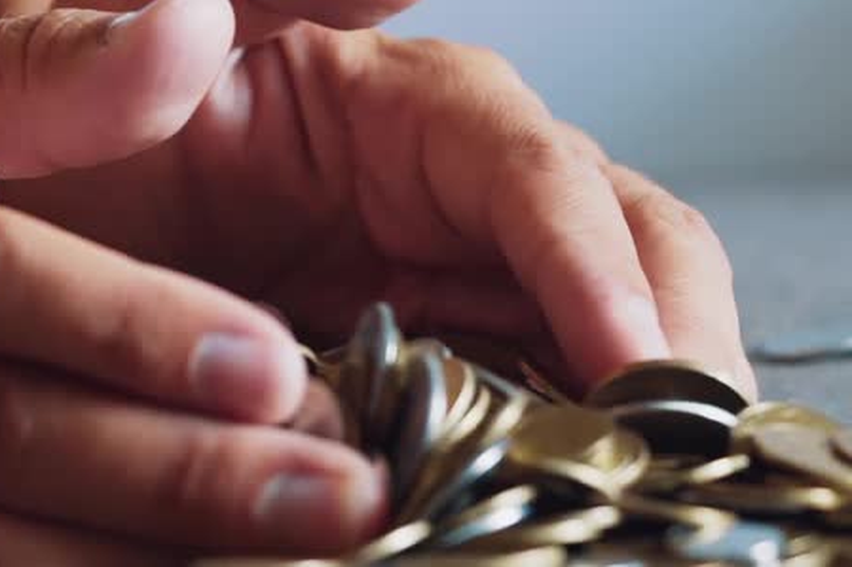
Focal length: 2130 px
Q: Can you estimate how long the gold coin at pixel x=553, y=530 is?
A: Around 0.022m.
